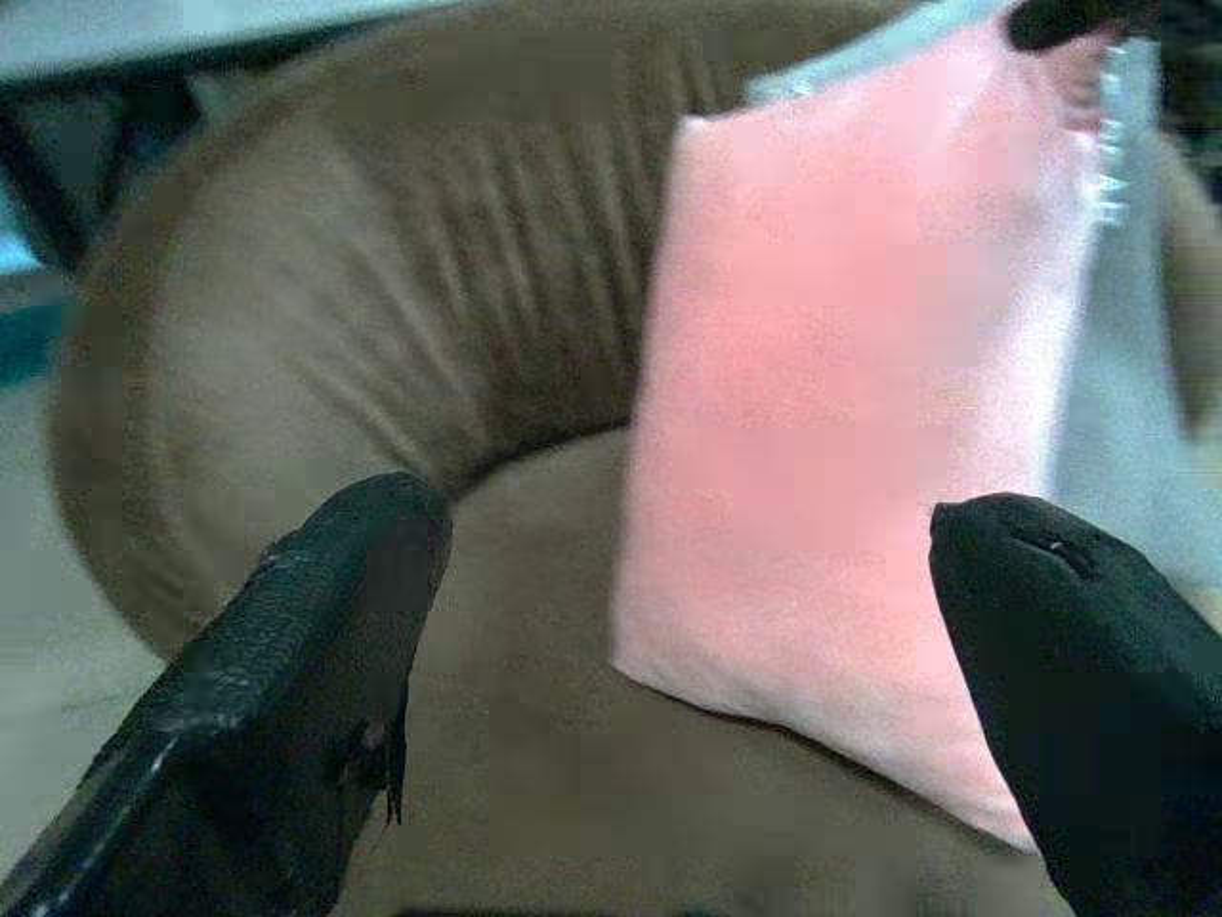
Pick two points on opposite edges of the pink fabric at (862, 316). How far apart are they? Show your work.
Actual size ≈ 38.5 cm
Opposite edges: (821, 742), (887, 67)
Size in the image = √((887 - 821)² + (742 - 67)²) = 678 px
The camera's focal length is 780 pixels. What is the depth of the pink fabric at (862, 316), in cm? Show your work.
Distance = focal length × actual size / size in the image = 780 × 38.5 / 678 = 44.3 cm
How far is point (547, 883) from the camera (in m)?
0.46
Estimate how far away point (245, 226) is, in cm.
55.3
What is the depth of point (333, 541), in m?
0.08
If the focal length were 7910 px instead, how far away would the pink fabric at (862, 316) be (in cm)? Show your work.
Distance = focal length × actual size / size in the image = 7910 × 38.5 / 678 = 449.2 cm
